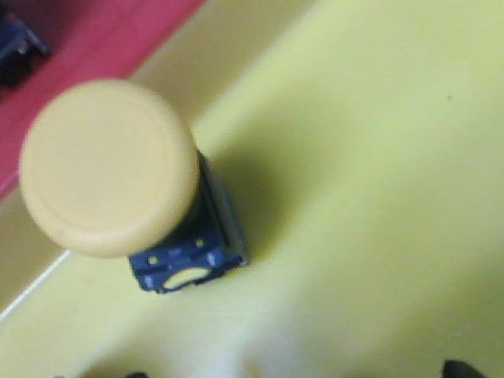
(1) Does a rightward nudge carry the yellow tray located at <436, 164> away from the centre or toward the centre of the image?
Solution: Away from the centre
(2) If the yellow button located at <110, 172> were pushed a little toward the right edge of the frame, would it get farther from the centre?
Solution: No
